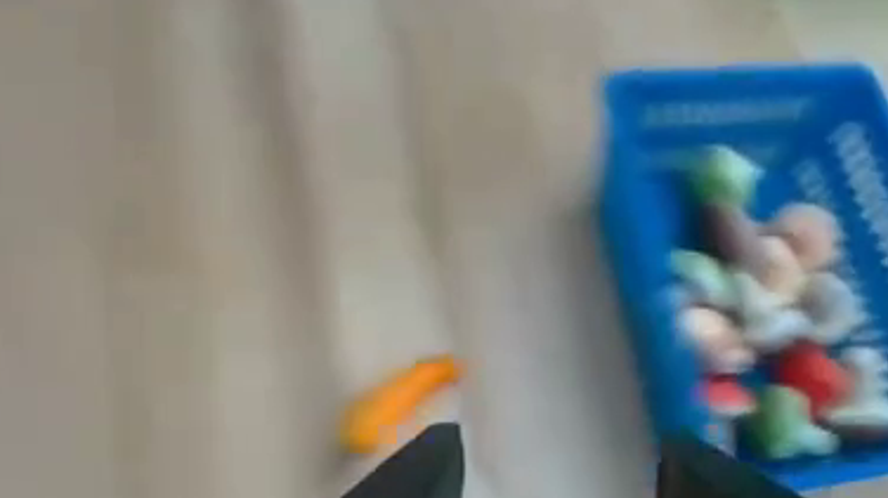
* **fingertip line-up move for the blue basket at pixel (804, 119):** 0.114 metres to the right, 0.026 metres up
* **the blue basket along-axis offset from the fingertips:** 0.224 metres
